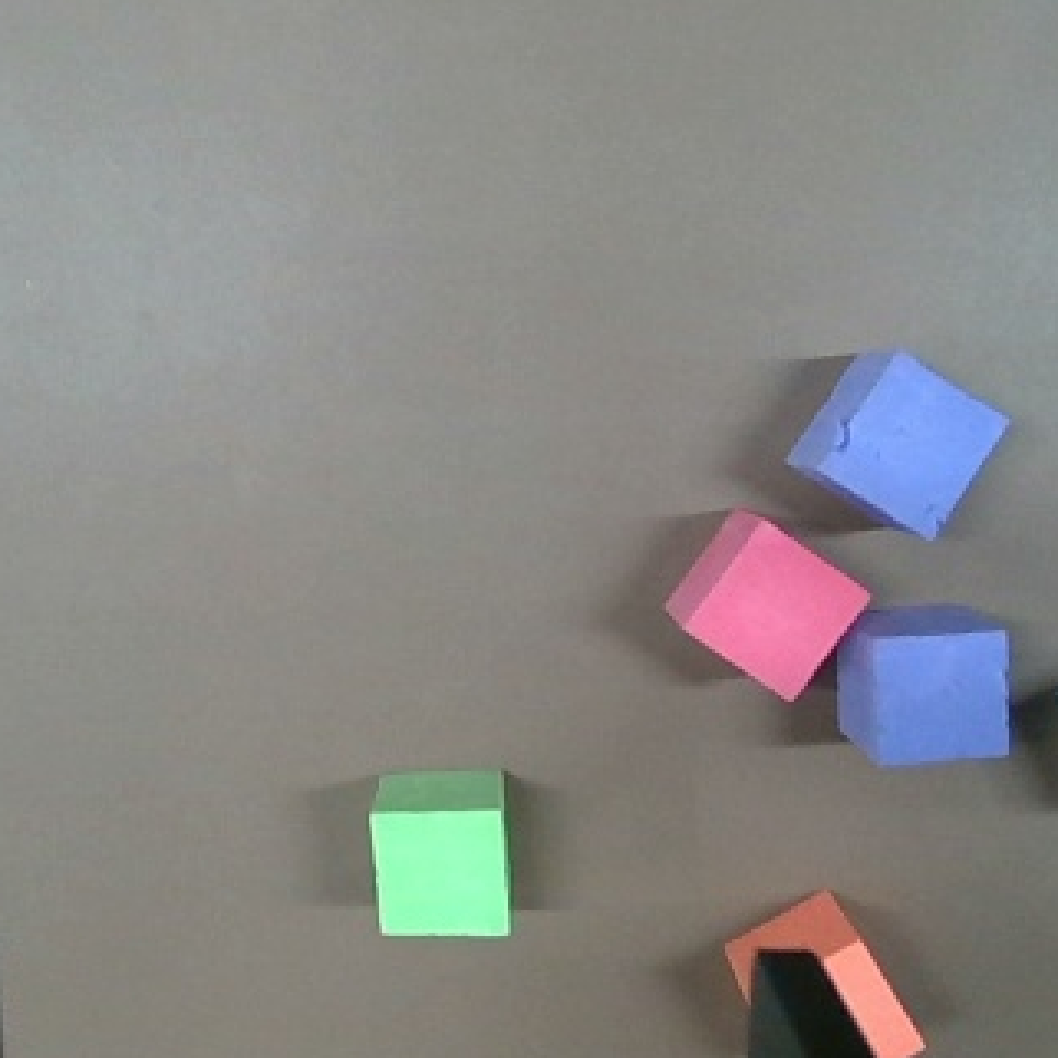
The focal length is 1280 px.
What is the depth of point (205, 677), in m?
0.63
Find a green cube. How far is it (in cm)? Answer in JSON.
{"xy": [443, 852], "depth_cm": 58.0}
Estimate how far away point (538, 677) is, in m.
0.63
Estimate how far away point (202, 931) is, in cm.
64.7
